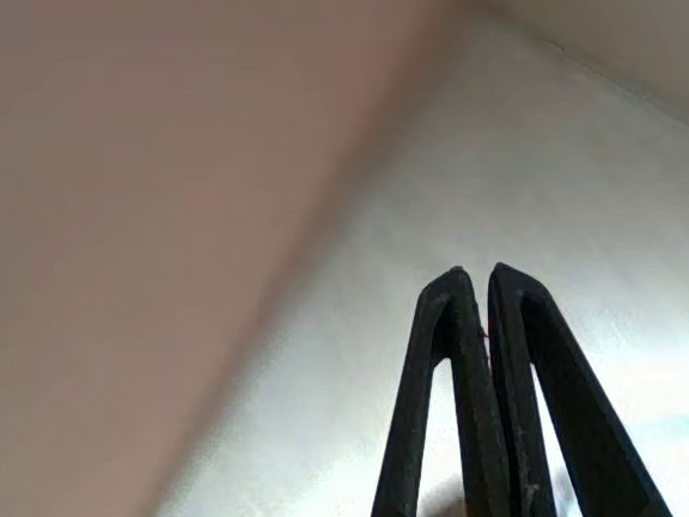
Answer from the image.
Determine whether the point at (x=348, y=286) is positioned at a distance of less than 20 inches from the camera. No
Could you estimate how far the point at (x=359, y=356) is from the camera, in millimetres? 866 millimetres or so.
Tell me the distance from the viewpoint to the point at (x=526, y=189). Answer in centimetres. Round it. That's 105 centimetres.
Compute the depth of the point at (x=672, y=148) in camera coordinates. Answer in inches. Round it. About 45 inches from the camera.
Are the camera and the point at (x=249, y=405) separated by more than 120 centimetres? No
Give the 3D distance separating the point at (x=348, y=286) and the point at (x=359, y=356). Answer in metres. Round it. approx 0.09 metres
